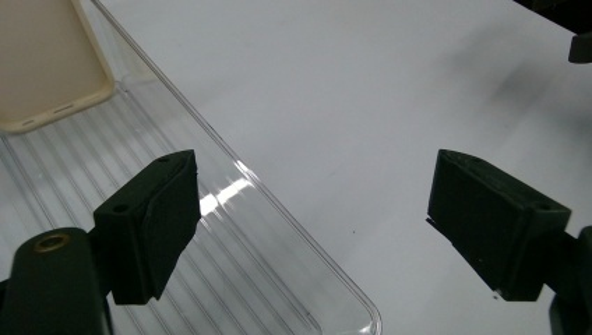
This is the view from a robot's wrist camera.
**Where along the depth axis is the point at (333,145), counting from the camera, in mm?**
about 254 millimeters

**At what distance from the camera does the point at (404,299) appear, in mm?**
about 198 millimeters

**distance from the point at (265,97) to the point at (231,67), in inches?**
about 1.8 inches

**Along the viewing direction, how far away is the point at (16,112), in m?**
about 0.203 meters

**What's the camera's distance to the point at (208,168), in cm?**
about 22.2 centimeters

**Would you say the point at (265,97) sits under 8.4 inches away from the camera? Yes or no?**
no

